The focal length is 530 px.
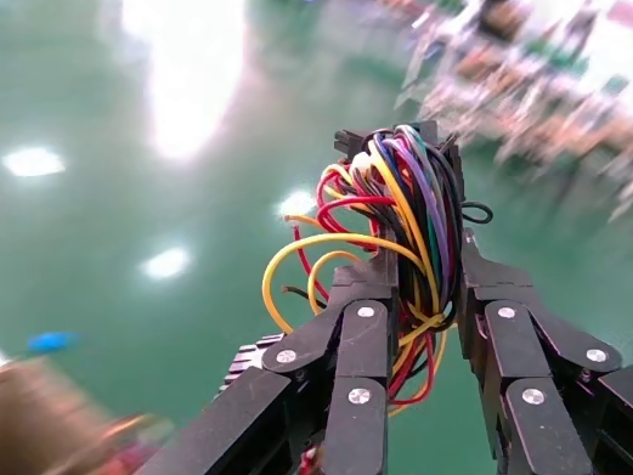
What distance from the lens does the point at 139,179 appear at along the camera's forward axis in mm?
2405

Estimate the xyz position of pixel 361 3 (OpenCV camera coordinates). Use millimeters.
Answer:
(496, -2532, 5702)

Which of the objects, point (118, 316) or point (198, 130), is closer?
point (118, 316)

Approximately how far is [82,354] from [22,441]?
1305 mm

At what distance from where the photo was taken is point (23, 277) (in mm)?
1798

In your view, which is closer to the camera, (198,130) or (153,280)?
(153,280)

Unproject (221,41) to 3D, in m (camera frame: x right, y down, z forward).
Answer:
(-0.702, -1.486, 4.157)

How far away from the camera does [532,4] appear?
175.51 inches

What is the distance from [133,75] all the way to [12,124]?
89.7 cm

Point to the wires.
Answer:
[389,216]

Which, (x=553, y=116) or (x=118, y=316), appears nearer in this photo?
(x=118, y=316)

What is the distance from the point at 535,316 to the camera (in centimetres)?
10.7

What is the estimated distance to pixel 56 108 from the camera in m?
2.683

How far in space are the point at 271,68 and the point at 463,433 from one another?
10.156 ft

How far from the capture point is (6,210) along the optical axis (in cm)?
202.7

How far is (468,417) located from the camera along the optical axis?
1.754 metres

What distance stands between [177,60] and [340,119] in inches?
44.01

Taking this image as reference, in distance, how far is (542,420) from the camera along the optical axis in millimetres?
78
